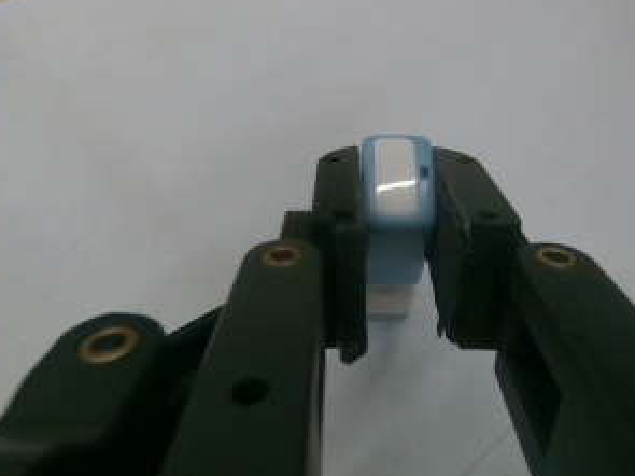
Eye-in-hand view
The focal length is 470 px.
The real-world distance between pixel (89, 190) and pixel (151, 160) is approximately 2.5 cm.
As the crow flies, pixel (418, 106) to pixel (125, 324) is 14.8 cm.
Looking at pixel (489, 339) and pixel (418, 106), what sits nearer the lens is pixel (489, 339).
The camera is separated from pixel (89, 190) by 18.4 cm.
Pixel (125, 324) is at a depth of 6.8 cm.
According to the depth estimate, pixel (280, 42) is 20.8 cm from the camera.
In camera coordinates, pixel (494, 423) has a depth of 13.0 cm.
